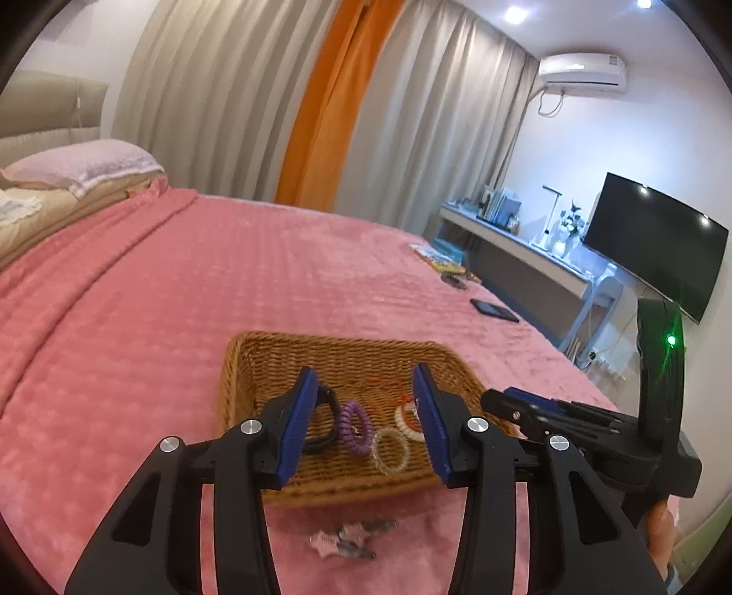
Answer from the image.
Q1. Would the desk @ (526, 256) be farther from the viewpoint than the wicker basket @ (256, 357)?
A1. Yes

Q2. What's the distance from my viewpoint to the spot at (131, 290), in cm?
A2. 35.3cm

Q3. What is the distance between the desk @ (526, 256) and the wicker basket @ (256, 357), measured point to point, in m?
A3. 1.481m

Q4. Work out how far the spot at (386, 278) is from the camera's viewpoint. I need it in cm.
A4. 72.9cm

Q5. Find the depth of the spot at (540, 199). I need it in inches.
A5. 69.5in

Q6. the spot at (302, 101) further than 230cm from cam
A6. No

